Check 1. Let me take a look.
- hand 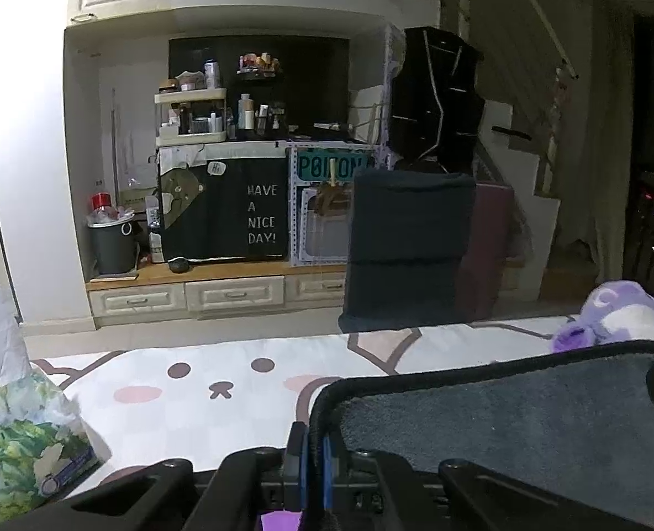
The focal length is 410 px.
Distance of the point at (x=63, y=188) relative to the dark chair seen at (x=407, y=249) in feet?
5.0 feet.
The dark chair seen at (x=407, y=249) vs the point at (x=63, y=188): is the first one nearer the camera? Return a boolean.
True
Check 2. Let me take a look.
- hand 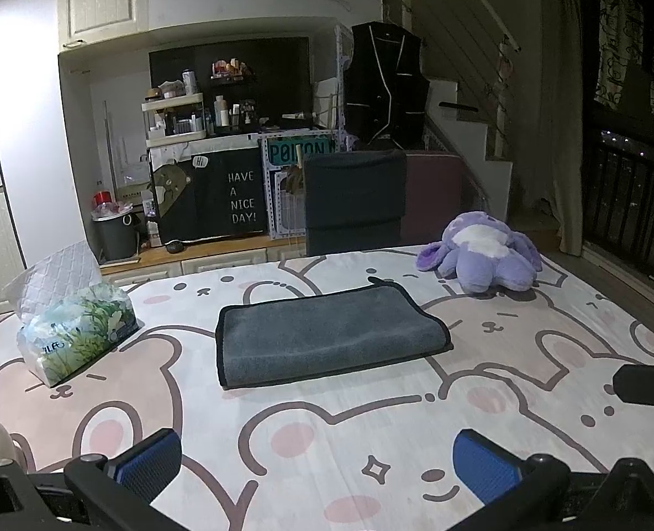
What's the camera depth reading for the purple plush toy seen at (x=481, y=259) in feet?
2.2 feet.
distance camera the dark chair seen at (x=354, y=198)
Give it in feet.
4.7 feet.
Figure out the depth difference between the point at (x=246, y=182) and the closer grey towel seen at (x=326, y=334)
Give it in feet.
5.5 feet.
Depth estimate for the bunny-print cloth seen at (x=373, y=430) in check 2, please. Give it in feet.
1.3 feet.
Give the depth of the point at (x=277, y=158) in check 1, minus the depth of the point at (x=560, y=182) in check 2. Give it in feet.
-3.0 feet.
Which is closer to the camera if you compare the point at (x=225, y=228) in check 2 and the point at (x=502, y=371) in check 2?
The point at (x=502, y=371) in check 2.
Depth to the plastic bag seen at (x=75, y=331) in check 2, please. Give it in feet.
1.6 feet.
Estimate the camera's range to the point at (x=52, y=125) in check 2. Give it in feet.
5.6 feet.
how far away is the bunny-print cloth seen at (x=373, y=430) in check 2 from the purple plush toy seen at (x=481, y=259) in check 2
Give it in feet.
1.3 feet.
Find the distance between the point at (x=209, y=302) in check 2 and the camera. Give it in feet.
2.2 feet.
